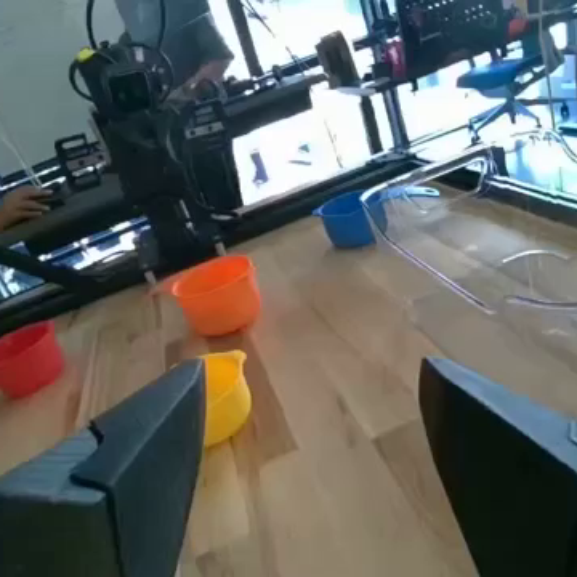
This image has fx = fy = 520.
To place the blue cup at (347, 225) at the orange cup at (207, 297), the robot would have to move it horizontally to the left in the image.
To place the yellow cup at (229, 399) at the blue cup at (347, 225), the robot would have to move it horizontally to the right in the image.
Vertical direction of the orange cup at (207, 297) from the yellow cup at (229, 399) in the frame: up
The way the yellow cup at (229, 399) must go, vertically in the frame, to land at the blue cup at (347, 225) is up.
the depth move for the blue cup at (347, 225) to reach the yellow cup at (229, 399), relative to the camera, is closer
